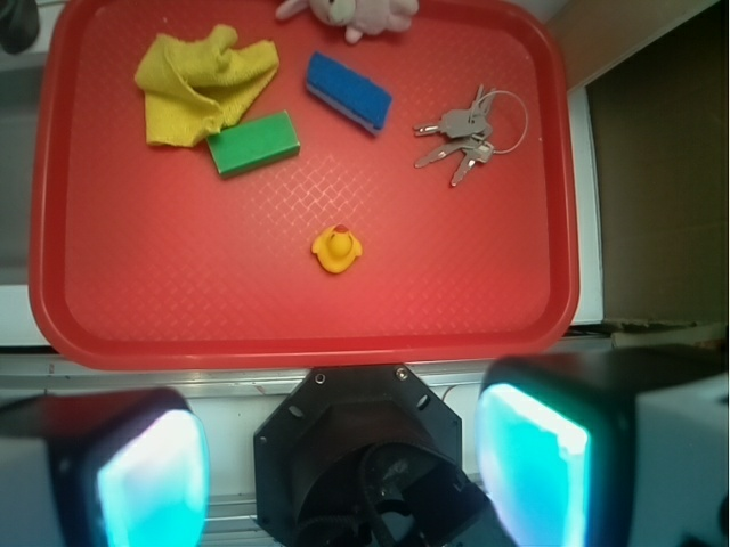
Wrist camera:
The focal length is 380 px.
Query: What is the distance between the camera and the tray at (172, 296)? No need to be exact.
Result: 26 centimeters.
Query: From this vantage point, how far off is the cloth? No need to be exact.
Result: 24 centimeters.
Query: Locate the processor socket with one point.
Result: I don't see the processor socket anywhere in the frame.
